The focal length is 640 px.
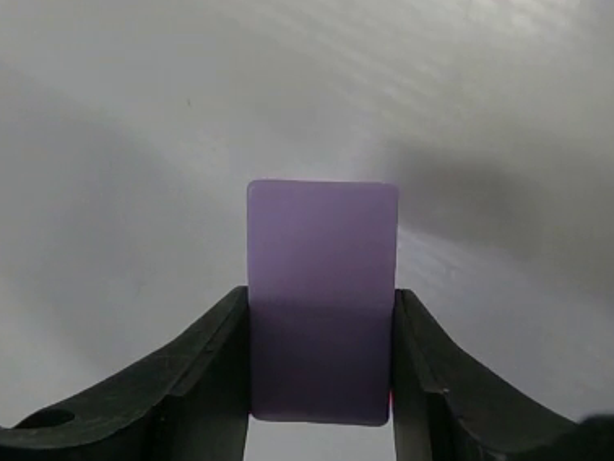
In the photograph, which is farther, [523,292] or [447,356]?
[523,292]

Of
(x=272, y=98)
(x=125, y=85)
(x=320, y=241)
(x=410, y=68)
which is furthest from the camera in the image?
(x=125, y=85)

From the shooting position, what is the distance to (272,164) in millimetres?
192

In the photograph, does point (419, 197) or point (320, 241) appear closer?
point (320, 241)

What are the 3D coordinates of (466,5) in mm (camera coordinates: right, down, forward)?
(39, -56, 154)

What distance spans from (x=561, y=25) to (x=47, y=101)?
168 millimetres

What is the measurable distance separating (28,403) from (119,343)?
0.231ft

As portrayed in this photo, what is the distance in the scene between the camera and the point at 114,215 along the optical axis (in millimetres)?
227

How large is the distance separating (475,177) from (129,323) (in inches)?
5.57

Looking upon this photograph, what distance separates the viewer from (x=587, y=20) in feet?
0.470

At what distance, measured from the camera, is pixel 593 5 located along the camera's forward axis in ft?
0.464

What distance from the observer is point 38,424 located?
0.239 ft

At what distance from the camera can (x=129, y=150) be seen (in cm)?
21.5

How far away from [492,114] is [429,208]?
3.1cm

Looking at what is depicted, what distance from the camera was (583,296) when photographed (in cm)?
16.4

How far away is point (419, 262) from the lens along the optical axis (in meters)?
0.181

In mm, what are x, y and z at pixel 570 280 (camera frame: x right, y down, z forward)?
(69, 13, 164)

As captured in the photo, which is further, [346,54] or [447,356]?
[346,54]

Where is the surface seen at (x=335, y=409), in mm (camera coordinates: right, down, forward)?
(6, 37, 130)

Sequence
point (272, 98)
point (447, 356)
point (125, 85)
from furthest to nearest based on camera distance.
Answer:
1. point (125, 85)
2. point (272, 98)
3. point (447, 356)

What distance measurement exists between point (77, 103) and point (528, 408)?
0.187 metres

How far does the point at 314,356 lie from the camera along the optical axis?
0.425 feet

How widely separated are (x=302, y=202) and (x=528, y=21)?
0.073m
